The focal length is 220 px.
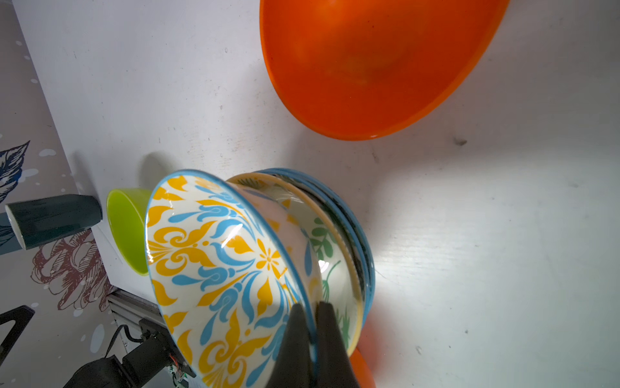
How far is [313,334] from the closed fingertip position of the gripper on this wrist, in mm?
21

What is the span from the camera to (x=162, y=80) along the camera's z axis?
267 millimetres

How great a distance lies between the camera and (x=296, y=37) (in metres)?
0.132

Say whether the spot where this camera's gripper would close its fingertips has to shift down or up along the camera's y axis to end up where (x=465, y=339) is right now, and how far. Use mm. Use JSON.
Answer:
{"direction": "down", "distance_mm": 52}

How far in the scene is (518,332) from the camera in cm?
14.4

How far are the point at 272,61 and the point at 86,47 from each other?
41.9 cm

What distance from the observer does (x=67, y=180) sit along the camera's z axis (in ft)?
1.824

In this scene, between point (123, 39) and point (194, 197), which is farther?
point (123, 39)

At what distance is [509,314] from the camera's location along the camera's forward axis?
0.144m

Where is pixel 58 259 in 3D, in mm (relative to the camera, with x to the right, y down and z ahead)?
(-620, 155, 536)

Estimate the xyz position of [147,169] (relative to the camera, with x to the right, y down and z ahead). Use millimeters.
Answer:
(-249, -31, 333)

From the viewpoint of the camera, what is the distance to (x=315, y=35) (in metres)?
0.137

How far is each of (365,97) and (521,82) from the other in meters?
0.082

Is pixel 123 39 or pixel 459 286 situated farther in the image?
pixel 123 39

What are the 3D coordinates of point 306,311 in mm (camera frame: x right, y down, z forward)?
(-1, 40, 78)

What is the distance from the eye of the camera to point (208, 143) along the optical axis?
25.1cm

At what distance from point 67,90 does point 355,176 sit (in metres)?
0.584

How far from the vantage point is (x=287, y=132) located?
196 mm

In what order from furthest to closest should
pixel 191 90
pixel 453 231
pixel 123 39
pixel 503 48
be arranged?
pixel 123 39, pixel 191 90, pixel 453 231, pixel 503 48

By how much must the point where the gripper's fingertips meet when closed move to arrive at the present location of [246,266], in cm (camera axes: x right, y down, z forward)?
(-4.6, -0.1, 6.1)

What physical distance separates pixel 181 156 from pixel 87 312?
2.025ft

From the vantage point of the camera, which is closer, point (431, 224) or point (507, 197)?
point (507, 197)

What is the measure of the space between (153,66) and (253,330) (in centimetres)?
30.5

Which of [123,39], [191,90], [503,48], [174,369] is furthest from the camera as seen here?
[174,369]

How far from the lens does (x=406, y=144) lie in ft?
0.495

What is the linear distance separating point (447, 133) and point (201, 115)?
0.240 meters

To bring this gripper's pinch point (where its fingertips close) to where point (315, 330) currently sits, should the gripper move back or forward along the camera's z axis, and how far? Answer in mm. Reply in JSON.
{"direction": "back", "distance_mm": 20}
